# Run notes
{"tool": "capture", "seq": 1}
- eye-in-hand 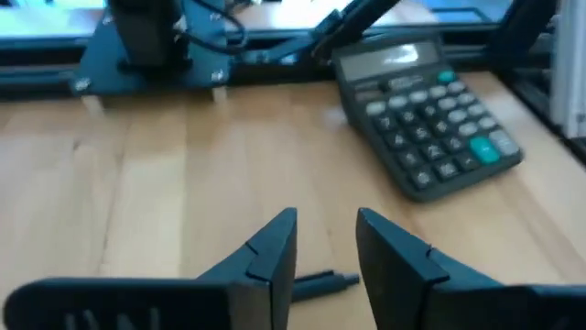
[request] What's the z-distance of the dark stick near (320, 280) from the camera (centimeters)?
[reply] 17.2
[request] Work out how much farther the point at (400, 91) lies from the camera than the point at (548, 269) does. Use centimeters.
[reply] 5.8
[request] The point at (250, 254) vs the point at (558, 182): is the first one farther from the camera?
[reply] No.
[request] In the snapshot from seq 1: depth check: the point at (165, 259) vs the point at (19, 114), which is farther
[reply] point at (19, 114)
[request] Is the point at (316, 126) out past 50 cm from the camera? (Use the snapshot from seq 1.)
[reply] No.
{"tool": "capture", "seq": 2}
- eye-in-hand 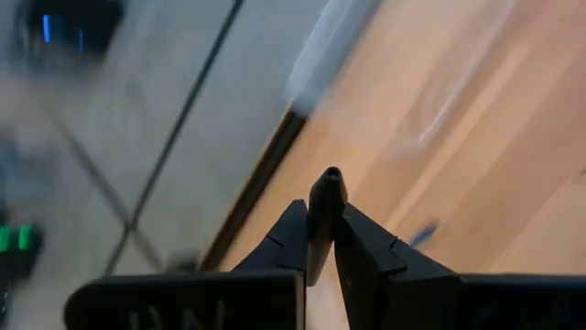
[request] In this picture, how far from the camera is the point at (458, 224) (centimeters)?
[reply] 27.5
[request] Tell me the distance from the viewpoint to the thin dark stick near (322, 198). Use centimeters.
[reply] 8.6
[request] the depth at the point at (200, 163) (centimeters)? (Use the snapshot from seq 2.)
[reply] 163.8
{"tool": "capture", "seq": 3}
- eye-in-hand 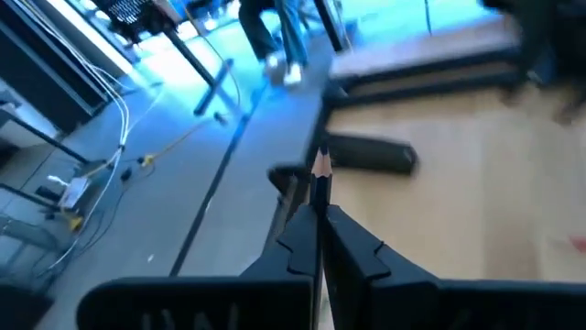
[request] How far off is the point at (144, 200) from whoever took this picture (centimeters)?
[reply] 233.8
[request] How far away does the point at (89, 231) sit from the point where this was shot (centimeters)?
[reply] 244.2
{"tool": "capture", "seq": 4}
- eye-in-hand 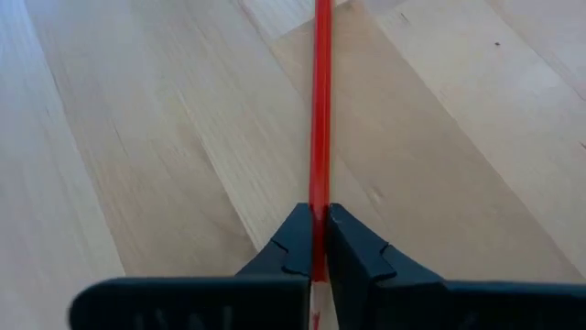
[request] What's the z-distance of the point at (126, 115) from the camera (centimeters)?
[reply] 10.1
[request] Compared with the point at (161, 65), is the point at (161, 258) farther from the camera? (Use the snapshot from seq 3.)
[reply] No.
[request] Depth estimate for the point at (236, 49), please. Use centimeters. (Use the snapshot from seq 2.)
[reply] 160.2
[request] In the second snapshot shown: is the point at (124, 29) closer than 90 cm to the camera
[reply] No.
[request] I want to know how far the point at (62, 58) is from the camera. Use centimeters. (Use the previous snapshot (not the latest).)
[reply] 371.1
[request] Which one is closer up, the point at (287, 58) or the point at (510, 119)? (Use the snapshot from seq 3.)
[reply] point at (510, 119)
